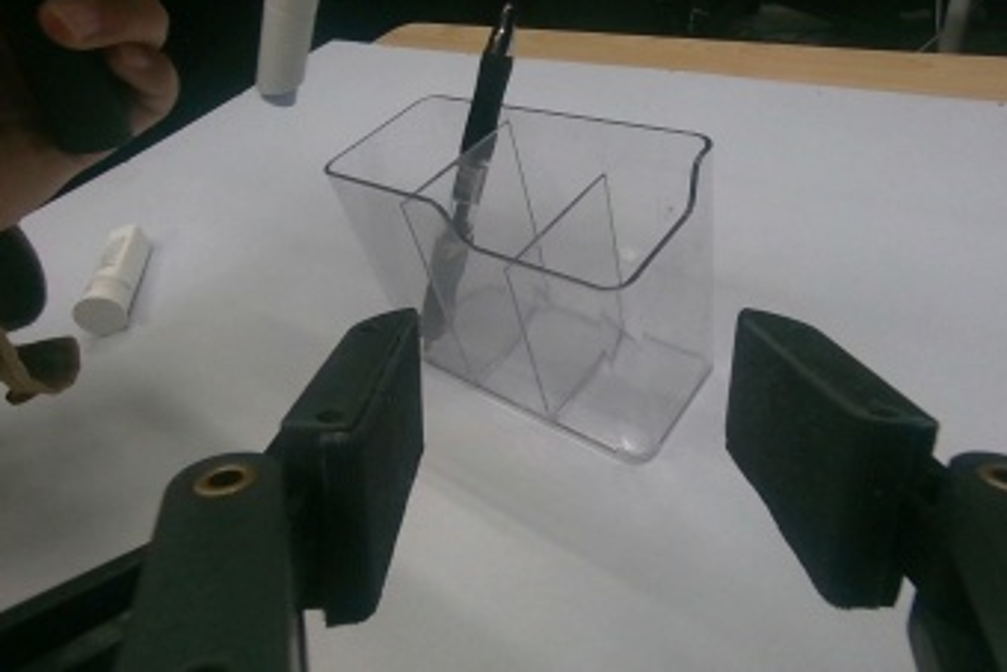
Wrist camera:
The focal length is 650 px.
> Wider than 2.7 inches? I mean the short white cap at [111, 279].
No.
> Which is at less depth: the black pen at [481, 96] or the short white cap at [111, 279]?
The black pen.
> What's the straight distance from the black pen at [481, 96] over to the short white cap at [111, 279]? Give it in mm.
271 millimetres.
